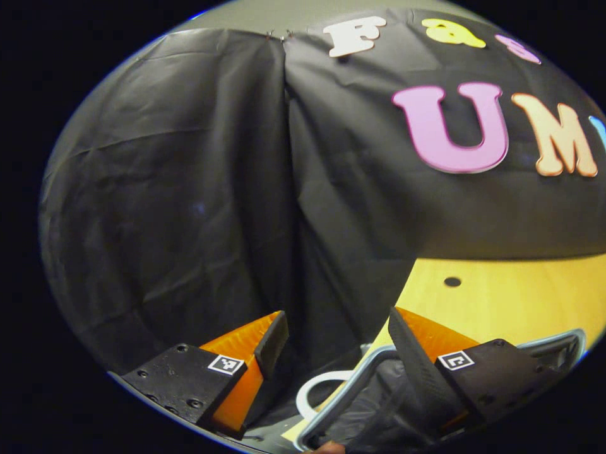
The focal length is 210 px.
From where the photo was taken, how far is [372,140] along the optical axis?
52.8cm

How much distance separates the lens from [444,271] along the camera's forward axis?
18.64 inches

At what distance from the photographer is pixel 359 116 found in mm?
515

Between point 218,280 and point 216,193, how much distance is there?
0.892 ft

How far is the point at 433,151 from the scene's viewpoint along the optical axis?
1.403 ft

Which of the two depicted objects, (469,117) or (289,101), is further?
(289,101)

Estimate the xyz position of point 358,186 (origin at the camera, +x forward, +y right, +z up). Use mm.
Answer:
(631, 178, 153)

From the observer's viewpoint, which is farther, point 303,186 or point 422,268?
point 303,186

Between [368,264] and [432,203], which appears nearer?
[432,203]

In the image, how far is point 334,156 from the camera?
631mm

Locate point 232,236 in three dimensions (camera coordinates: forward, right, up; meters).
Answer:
(0.553, -0.202, -0.029)

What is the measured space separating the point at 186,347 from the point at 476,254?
72.1 centimetres

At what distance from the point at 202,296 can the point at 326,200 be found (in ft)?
1.775

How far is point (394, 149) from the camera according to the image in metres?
0.500

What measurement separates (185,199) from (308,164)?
1.452 feet

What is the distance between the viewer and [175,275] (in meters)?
0.443

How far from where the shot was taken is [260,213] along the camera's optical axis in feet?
2.062
